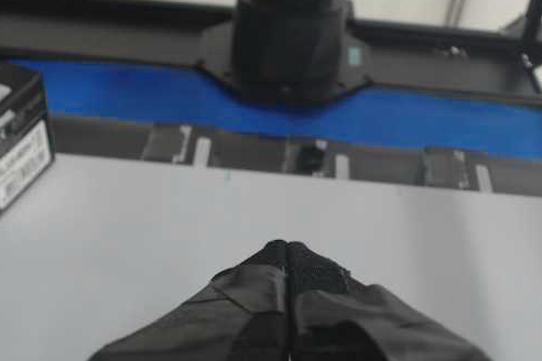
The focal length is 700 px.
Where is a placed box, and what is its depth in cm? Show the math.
Pixel: (4, 139)
Endpoints: (7, 63), (7, 208)
Apparent span = 208 - 63 = 145 px
Actual span: about 7.3 cm
Depth = focal length * actual span / apparent span = 700 * 7.3 / 145 = 35.2 cm
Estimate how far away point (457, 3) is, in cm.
152.1
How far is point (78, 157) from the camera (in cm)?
39.1
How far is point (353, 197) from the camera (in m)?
0.392
